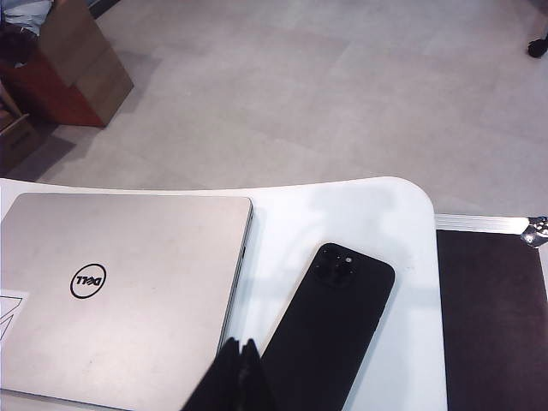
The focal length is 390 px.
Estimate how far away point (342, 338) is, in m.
0.348
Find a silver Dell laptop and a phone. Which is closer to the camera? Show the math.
Silver Dell laptop: pixel (118, 282), depth ≈ 41.3 cm
Phone: pixel (317, 348), depth ≈ 34.7 cm
Comparison: 34.7 < 41.3
Answer: phone
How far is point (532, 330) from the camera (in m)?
0.495
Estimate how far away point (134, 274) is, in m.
0.415
